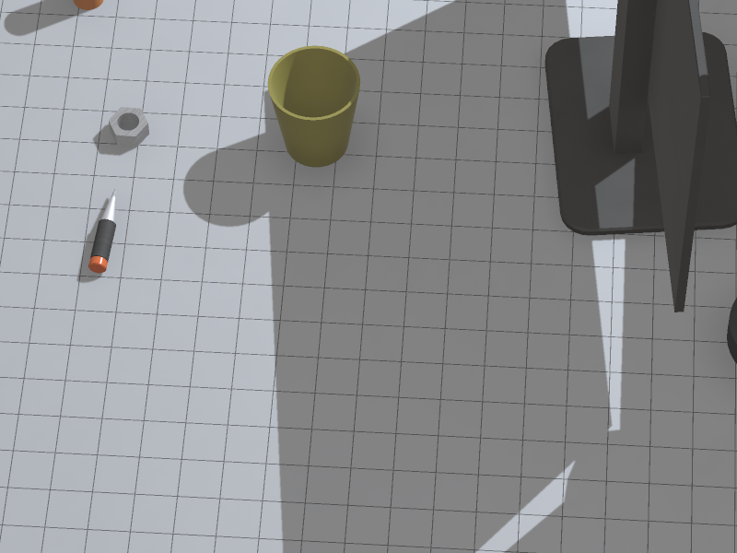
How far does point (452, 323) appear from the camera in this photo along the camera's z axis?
2.832 meters

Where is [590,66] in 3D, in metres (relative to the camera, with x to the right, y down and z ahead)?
(0.207, -0.195, 2.973)

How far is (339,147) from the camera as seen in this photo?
2908 millimetres

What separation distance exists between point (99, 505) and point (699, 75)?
2.145ft

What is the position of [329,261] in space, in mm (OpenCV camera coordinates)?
(-35, -14, 2870)

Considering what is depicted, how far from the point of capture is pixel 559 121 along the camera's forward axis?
9.643 feet

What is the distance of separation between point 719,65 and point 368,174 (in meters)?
0.346

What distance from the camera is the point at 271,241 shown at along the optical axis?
2882 mm

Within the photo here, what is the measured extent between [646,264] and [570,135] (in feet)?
0.493

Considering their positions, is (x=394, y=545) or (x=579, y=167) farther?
(x=579, y=167)

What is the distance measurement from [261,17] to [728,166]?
46.8cm

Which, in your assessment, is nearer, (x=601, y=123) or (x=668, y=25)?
(x=668, y=25)

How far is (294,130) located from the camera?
2.871m

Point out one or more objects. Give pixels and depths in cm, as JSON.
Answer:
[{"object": "marker", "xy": [104, 238], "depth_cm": 286.8}, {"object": "cup", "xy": [315, 102], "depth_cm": 294.1}]

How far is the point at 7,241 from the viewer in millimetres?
2887

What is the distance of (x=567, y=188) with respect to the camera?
9.507 ft

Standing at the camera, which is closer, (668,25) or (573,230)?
(668,25)

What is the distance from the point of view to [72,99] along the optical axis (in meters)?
2.973
